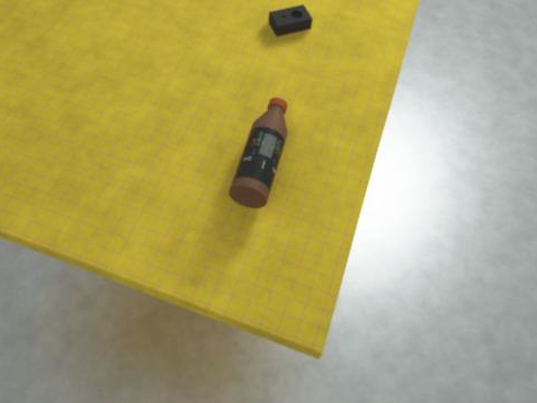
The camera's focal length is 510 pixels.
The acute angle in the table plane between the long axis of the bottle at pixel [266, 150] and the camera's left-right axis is 75 degrees.
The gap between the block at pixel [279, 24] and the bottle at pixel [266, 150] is 18 centimeters.
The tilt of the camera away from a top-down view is 30 degrees.
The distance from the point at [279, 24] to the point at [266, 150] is 31 centimeters.
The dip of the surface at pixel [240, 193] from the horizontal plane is 90 degrees.
